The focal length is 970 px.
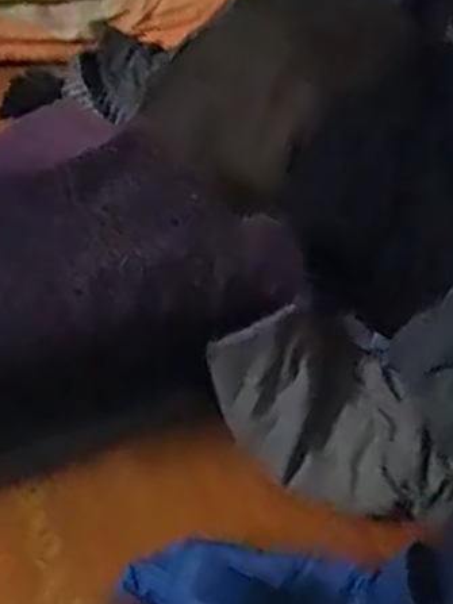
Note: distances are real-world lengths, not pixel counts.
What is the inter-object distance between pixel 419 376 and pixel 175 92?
1.520 feet

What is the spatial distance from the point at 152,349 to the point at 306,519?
0.20 m

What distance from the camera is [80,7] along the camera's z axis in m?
1.34

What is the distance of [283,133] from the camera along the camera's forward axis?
39.74 inches

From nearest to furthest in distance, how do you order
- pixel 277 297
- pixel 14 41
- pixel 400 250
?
pixel 277 297 → pixel 400 250 → pixel 14 41

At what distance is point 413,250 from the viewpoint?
92.1 cm

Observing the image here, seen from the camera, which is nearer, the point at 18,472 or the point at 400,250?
the point at 18,472

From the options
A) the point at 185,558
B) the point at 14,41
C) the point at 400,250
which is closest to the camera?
the point at 185,558

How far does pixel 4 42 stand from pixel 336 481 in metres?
0.81

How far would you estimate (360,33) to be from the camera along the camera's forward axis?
103.8 centimetres

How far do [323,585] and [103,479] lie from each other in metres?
0.21

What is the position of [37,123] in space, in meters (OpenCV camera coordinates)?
(-0.171, -0.162, 0.863)

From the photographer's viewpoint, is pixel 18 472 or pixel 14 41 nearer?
pixel 18 472

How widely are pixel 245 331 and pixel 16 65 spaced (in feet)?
2.26

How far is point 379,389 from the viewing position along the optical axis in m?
0.85

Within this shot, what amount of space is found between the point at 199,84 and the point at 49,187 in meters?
0.30

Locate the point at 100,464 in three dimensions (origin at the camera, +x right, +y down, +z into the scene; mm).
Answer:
(-110, 142, 846)

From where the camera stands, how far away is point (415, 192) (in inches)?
37.02

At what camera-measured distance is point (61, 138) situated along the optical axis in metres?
0.86

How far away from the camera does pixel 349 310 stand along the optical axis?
88.3 cm

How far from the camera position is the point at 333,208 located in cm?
94.9

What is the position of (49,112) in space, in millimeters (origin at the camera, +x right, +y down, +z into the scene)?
(-161, -172, 866)

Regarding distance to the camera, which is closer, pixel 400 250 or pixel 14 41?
pixel 400 250
